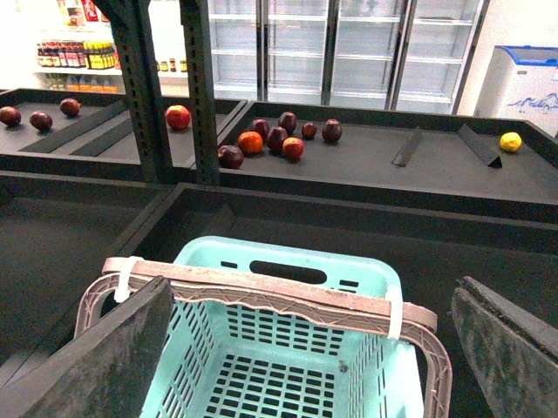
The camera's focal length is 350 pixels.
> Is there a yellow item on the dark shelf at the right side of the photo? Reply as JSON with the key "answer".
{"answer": "yes"}
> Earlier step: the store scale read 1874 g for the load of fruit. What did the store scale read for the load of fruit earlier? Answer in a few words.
1874 g
> How far into the scene is the basket at (288, 367), counting from the camera in centimeters? Just the number.
52.5
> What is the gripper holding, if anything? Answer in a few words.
Nothing
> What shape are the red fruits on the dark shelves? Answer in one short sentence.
The red fruits are round.
